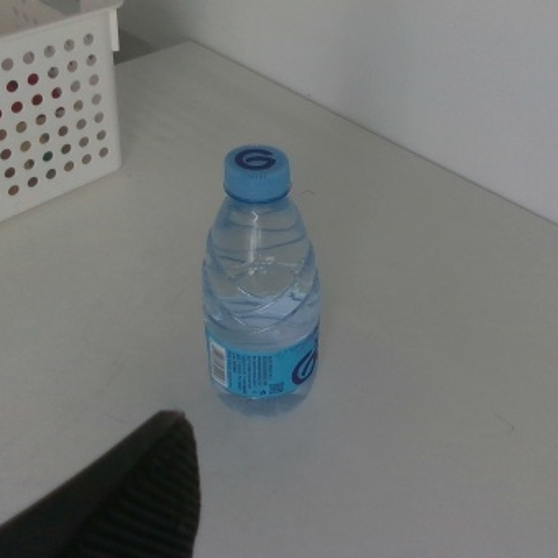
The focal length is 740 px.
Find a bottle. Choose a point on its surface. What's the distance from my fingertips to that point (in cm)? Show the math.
Where the fingertips would meet: pixel (414, 466), depth: about 11.9 cm
Bottle: pixel (260, 268), depth: about 36.2 cm
Ahead = object depth - fingertip depth = 36.2 - 11.9 = 24.3 cm
Right of the fingertips: about -6.0 cm
Down from the fingertips: about -3.1 cm
Straight-line distance = sqrt(ahead^2 + right^2 + down^2) = sqrt(24.3^2 + (-6.0)^2 + (-3.1)^2) = 25.2 cm
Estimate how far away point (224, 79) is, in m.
0.780
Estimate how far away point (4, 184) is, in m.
0.537
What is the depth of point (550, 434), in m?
0.447
